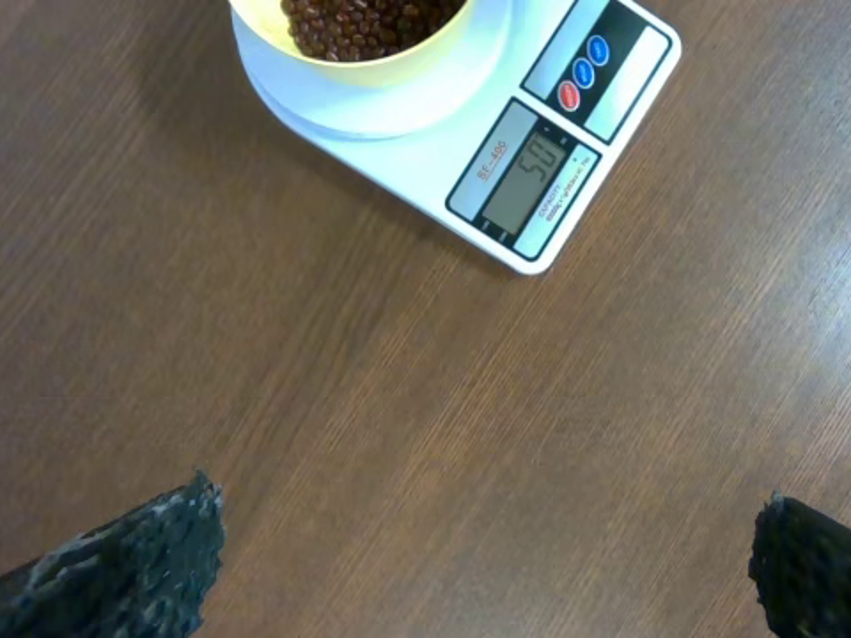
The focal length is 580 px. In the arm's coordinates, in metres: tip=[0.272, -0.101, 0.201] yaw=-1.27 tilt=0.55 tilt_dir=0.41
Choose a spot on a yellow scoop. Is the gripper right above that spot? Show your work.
Yellow scoop: pixel (383, 71)
Spot straight below the gripper: (520, 421)
Gap right in the picture: about -0.058 m
Gap up in the picture: about 0.154 m
Picture right, in the arm's axes = (cos(yaw), sin(yaw)) = (cos(-1.27), sin(-1.27)) = (0.296, -0.955)
Picture up, in the arm's axes = (-sin(yaw), cos(yaw)) = (0.955, 0.296)
Move = gap right * picture right + gap up * picture up = -0.058 * (0.296, -0.955) + 0.154 * (0.955, 0.296) = (0.130, 0.101) m
New position = tip + move = (0.272, -0.101) + (0.130, 0.101) = (0.402, 0.000) m
Distance to move = sqrt(0.130^2 + 0.101^2) = 0.165 m
Lined up (within 0.02 m)? 0.165 >= 0.02, so no
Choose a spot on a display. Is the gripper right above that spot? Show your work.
Display: pixel (541, 158)
Spot straight below the gripper: (520, 421)
Gap right in the picture: about 0.010 m
Gap up in the picture: about 0.135 m
Picture right, in the arm's axes = (cos(yaw), sin(yaw)) = (cos(-1.27), sin(-1.27)) = (0.296, -0.955)
Picture up, in the arm's axes = (-sin(yaw), cos(yaw)) = (0.955, 0.296)
Move = gap right * picture right + gap up * picture up = 0.010 * (0.296, -0.955) + 0.135 * (0.955, 0.296) = (0.132, 0.030) m
New position = tip + move = (0.272, -0.101) + (0.132, 0.030) = (0.404, -0.071) m
Distance to move = sqrt(0.132^2 + 0.030^2) = 0.135 m
Lined up (within 0.02 m)? 0.135 >= 0.02, so no
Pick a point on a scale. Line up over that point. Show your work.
Scale: pixel (490, 140)
Spot straight below the gripper: (520, 421)
Gap right in the picture: about -0.015 m
Gap up in the picture: about 0.143 m
Picture right, in the arm's axes = (cos(yaw), sin(yaw)) = (cos(-1.27), sin(-1.27)) = (0.296, -0.955)
Picture up, in the arm's axes = (-sin(yaw), cos(yaw)) = (0.955, 0.296)
Move = gap right * picture right + gap up * picture up = -0.015 * (0.296, -0.955) + 0.143 * (0.955, 0.296) = (0.132, 0.057) m
New position = tip + move = (0.272, -0.101) + (0.132, 0.057) = (0.404, -0.044) m
Distance to move = sqrt(0.132^2 + 0.057^2) = 0.144 m
Lined up before the move (within 0.02 m)? 0.144 >= 0.02, so no
